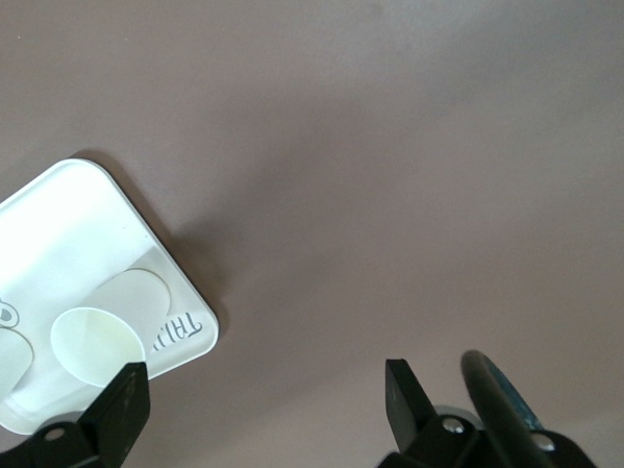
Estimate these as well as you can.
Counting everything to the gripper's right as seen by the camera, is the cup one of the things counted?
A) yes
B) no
B)
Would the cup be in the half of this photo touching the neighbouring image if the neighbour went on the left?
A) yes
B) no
A)
